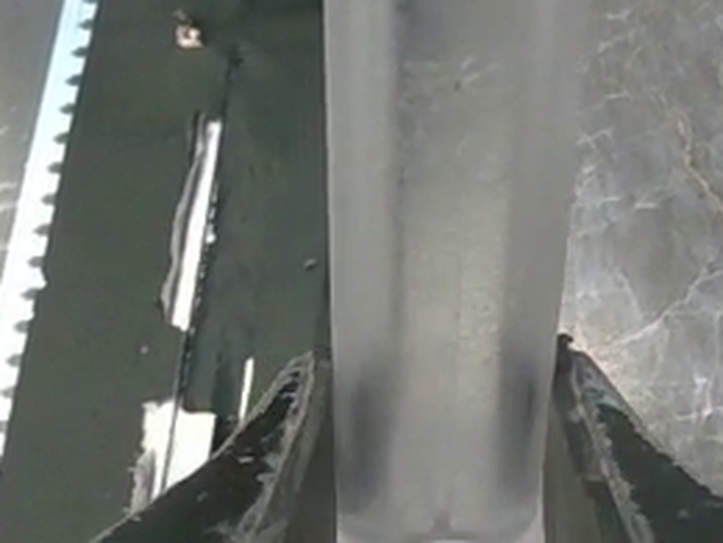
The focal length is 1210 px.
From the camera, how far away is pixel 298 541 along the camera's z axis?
9.1cm

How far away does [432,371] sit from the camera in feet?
0.405

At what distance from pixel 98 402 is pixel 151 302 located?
0.034 metres

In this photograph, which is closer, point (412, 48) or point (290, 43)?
point (412, 48)

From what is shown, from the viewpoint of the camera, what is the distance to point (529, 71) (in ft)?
0.343

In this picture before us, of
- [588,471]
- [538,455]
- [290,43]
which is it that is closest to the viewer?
[588,471]

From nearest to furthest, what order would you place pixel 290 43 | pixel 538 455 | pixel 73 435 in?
pixel 538 455
pixel 73 435
pixel 290 43

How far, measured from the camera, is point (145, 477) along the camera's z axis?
0.364 meters

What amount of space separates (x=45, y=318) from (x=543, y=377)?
0.289 meters

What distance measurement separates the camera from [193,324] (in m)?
0.378

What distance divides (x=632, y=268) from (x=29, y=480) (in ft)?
0.630

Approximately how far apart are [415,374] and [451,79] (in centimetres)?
3.3

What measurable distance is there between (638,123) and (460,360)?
26.2 centimetres

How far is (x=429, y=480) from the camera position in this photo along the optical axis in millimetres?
132

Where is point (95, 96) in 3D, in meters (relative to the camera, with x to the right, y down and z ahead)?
(-0.089, -0.060, 0.414)

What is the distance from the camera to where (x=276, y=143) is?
15.44 inches

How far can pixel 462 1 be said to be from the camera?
0.331 feet

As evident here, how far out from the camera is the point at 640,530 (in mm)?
88

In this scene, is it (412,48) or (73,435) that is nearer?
(412,48)

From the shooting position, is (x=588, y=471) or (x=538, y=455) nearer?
(x=588, y=471)

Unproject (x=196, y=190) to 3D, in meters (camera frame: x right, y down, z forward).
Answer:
(-0.052, -0.026, 0.392)

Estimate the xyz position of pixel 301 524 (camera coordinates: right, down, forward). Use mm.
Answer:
(-4, 19, 93)
